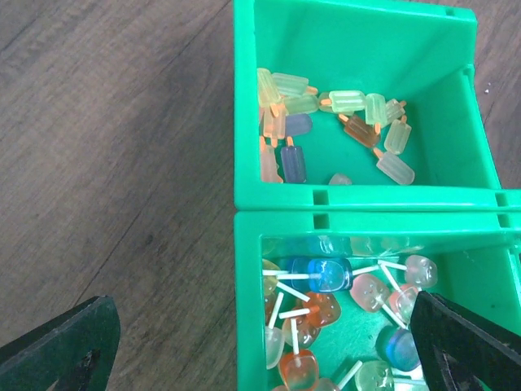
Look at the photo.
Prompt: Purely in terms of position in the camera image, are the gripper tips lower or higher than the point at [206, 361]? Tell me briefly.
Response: In the camera image, the gripper tips appear higher than the point at [206, 361].

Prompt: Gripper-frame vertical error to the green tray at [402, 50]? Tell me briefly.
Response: You'd move 0.072 m up.

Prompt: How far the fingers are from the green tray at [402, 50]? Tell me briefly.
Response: I estimate 0.190 m.

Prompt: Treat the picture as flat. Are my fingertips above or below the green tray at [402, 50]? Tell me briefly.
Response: The fingertips appear below the green tray at [402, 50] in the picture.

